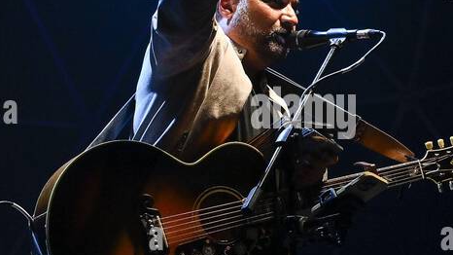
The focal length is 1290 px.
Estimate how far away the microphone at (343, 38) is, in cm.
363.5
